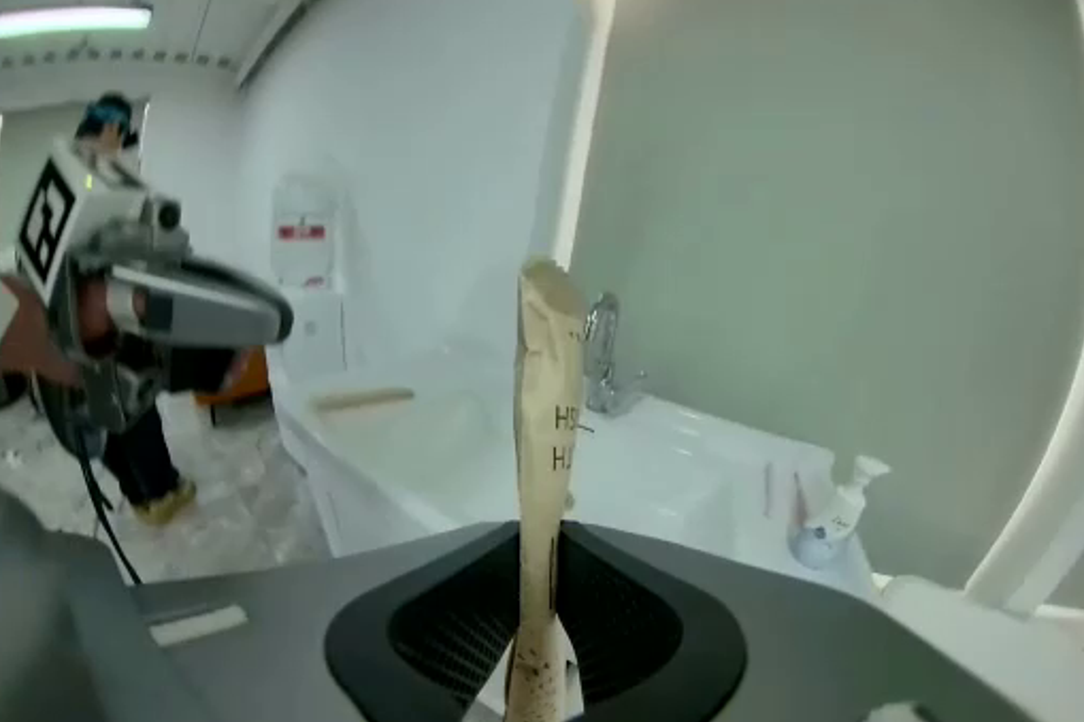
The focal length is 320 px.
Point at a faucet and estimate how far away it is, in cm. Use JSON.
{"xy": [612, 399], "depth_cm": 61.7}
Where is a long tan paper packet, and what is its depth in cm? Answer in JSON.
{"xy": [550, 301], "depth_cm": 10.4}
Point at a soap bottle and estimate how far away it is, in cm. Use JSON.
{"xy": [818, 544], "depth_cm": 31.9}
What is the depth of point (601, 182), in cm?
76.1
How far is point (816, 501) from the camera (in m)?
0.453
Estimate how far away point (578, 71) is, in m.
0.642
